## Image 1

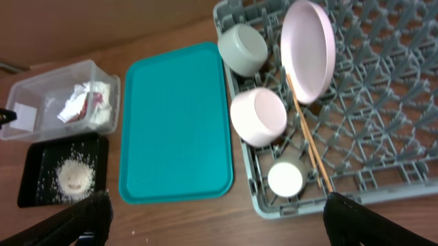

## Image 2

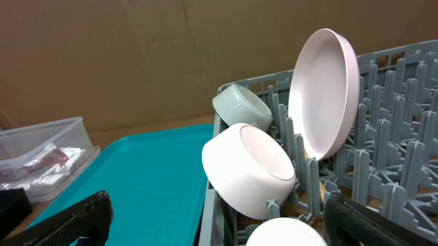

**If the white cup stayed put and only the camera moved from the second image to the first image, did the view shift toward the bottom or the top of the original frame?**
the bottom

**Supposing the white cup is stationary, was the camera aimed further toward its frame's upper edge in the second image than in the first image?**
yes

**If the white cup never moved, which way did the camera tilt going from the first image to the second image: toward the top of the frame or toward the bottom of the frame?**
toward the top of the frame

